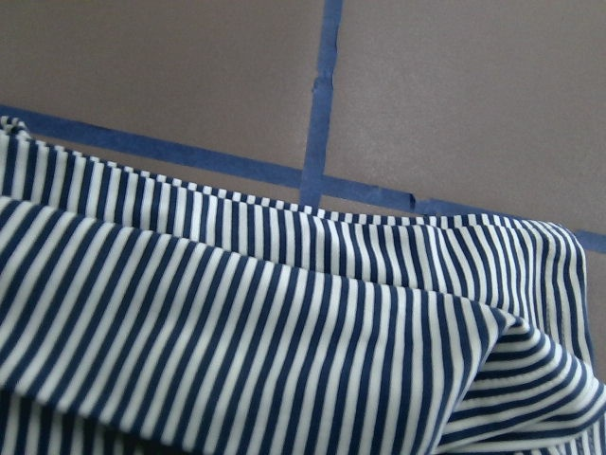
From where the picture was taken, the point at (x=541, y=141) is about 23.7 centimetres away.
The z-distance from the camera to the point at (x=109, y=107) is 19.1 centimetres.
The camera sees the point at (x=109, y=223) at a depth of 16.2 centimetres.
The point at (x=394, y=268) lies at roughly 18.3 centimetres from the camera.
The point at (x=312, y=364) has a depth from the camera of 15.5 centimetres.
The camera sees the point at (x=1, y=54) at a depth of 18.9 centimetres.
